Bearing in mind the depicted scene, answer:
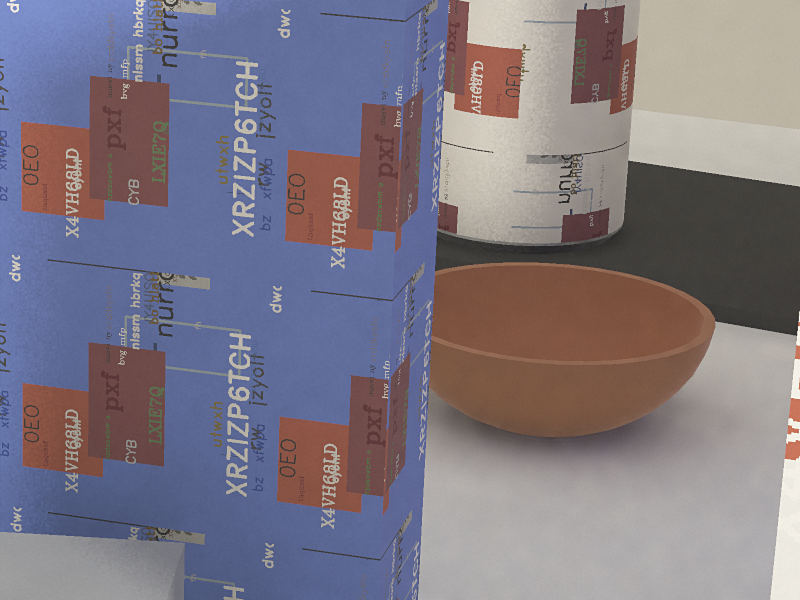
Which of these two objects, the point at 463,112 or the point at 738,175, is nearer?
the point at 463,112

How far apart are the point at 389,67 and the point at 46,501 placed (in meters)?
0.12

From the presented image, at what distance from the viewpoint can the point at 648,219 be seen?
33.01 inches

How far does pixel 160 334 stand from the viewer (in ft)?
1.50

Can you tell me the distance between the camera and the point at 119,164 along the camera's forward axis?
0.45 m

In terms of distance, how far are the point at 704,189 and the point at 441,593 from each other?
37.2 cm

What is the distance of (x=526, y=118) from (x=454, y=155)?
0.03 metres

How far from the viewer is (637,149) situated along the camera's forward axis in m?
0.96

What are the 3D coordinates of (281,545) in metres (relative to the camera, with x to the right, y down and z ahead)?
(-0.023, 0.049, 0.464)

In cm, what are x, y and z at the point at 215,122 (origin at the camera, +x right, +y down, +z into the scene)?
(-3.5, -3.4, 44.1)

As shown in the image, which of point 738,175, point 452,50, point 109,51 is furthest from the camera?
point 738,175

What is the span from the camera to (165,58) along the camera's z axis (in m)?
0.44

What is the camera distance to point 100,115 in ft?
1.46

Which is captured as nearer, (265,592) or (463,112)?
(265,592)

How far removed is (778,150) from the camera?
97.0cm

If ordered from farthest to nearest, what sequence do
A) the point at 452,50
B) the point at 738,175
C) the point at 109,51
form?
the point at 738,175
the point at 452,50
the point at 109,51

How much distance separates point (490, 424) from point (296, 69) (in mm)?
223

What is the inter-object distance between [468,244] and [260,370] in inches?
13.56

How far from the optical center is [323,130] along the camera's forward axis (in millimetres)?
436

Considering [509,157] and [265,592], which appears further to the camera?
[509,157]

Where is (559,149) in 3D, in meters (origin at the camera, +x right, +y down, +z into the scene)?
(0.053, -0.050, 0.776)

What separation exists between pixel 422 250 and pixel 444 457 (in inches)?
6.63

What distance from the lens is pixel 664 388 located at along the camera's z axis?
0.63m
